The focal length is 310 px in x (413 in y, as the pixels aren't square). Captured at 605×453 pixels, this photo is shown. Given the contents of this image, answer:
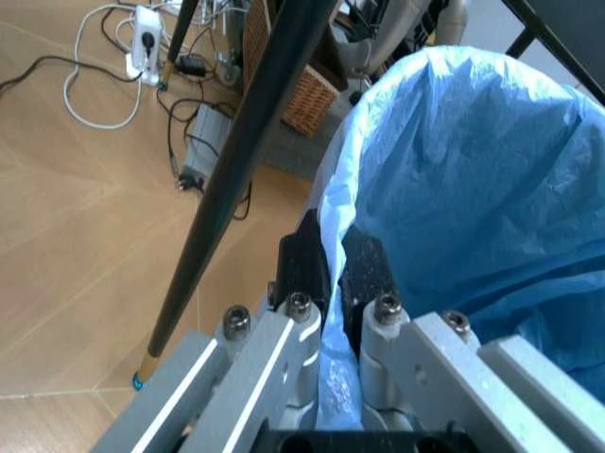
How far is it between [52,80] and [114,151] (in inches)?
9.15

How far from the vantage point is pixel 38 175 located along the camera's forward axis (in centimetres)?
71.3

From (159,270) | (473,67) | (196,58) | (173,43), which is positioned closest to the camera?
(473,67)

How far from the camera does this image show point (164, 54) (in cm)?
113.8

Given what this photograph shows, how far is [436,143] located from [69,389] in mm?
695

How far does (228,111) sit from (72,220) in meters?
0.633

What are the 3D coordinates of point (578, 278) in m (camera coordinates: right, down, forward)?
(0.173, 0.024, 0.189)

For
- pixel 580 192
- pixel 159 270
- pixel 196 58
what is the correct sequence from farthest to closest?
pixel 196 58
pixel 159 270
pixel 580 192

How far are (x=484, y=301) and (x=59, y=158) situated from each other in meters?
0.932

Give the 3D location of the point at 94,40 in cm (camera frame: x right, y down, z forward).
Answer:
(-68.9, -47.0, 100.6)

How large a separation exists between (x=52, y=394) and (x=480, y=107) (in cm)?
72.6

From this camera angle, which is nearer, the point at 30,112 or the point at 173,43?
the point at 30,112

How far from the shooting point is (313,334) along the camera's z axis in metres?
0.089

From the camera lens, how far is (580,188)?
180mm

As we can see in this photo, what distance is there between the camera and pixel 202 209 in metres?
0.418

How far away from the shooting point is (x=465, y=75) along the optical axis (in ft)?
0.508

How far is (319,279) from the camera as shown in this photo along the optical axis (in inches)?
3.97

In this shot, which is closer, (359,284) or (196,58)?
(359,284)

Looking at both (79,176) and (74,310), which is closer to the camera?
(74,310)

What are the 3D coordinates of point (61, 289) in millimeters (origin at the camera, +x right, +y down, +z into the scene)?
(-501, 97, 633)

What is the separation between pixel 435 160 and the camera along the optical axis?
0.597 feet

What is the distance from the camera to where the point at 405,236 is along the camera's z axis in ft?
0.714

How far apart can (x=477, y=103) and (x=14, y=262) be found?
81.8cm
